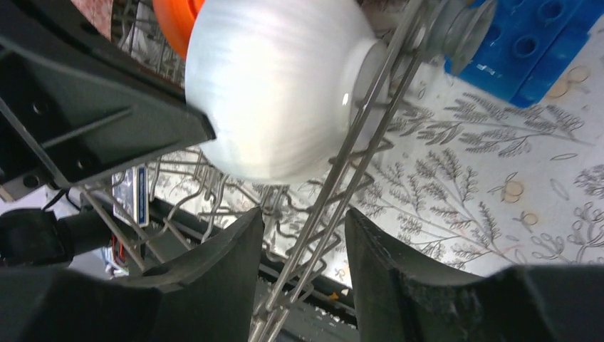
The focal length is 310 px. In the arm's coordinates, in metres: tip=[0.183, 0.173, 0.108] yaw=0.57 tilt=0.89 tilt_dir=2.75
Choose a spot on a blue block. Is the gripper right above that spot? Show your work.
Blue block: pixel (538, 35)
Going straight down, the gripper lands at: (383, 178)
Offset right in the image ~ 0.086 m
Offset up in the image ~ 0.082 m
Image right, in the arm's axes = (cos(yaw), sin(yaw)) = (cos(0.57), sin(0.57)) = (0.842, 0.540)
Image up, in the arm's axes = (-sin(yaw), cos(yaw)) = (-0.540, 0.842)
Move = offset right * image right + offset up * image up = 0.086 * (0.842, 0.540) + 0.082 * (-0.540, 0.842) = (0.028, 0.115) m
Target = tip + move = (0.183, 0.173) + (0.028, 0.115) = (0.211, 0.288) m
Distance to move = sqrt(0.028**2 + 0.115**2) = 0.118 m
Lined up (within 0.02 m)? 0.118 >= 0.02, so no
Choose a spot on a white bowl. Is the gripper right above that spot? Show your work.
White bowl: pixel (285, 56)
Going straight down, the gripper lands at: (383, 178)
Offset right in the image ~ 0.004 m
Offset up in the image ~ 0.069 m
Image right, in the arm's axes = (cos(yaw), sin(yaw)) = (cos(0.57), sin(0.57)) = (0.842, 0.540)
Image up, in the arm's axes = (-sin(yaw), cos(yaw)) = (-0.540, 0.842)
Move = offset right * image right + offset up * image up = 0.004 * (0.842, 0.540) + 0.069 * (-0.540, 0.842) = (-0.034, 0.060) m
Target = tip + move = (0.183, 0.173) + (-0.034, 0.060) = (0.149, 0.233) m
Distance to move = sqrt((-0.034)**2 + 0.060**2) = 0.069 m
Lined up (within 0.02 m)? 0.069 >= 0.02, so no
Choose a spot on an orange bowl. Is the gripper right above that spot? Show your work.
Orange bowl: pixel (176, 24)
Going straight down, the gripper lands at: (383, 178)
Offset right in the image ~ -0.113 m
Offset up in the image ~ 0.108 m
Image right, in the arm's axes = (cos(yaw), sin(yaw)) = (cos(0.57), sin(0.57)) = (0.842, 0.540)
Image up, in the arm's axes = (-sin(yaw), cos(yaw)) = (-0.540, 0.842)
Move = offset right * image right + offset up * image up = -0.113 * (0.842, 0.540) + 0.108 * (-0.540, 0.842) = (-0.153, 0.030) m
Target = tip + move = (0.183, 0.173) + (-0.153, 0.030) = (0.030, 0.203) m
Distance to move = sqrt((-0.153)**2 + 0.030**2) = 0.156 m
Lined up (within 0.02 m)? 0.156 >= 0.02, so no
